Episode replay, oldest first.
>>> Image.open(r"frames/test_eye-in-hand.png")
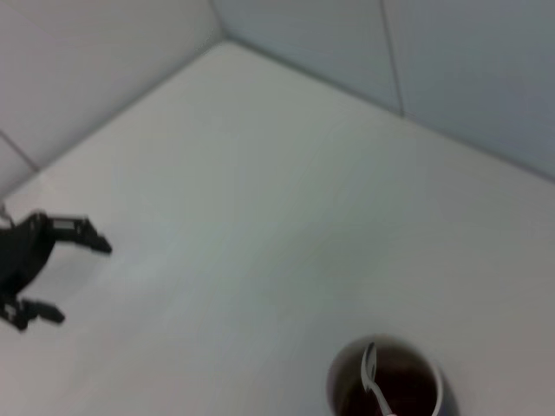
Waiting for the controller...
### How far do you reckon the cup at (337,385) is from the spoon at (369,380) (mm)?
29

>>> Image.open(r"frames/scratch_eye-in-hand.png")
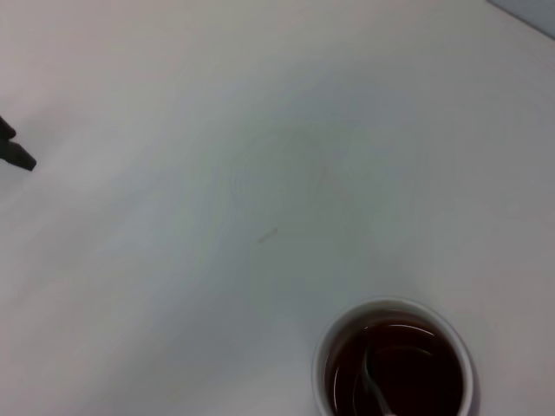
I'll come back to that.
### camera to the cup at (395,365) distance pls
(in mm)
325

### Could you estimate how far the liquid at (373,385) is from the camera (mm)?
324

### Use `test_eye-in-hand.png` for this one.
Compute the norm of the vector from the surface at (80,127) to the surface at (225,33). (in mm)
280

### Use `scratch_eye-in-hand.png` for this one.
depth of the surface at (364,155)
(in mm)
415

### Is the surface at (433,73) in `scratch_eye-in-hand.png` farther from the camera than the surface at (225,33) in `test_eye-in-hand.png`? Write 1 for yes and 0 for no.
0

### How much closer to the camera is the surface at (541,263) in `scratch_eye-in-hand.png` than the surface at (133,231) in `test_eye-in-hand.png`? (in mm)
295

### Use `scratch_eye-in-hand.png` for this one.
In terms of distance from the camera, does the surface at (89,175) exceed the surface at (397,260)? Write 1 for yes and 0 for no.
1

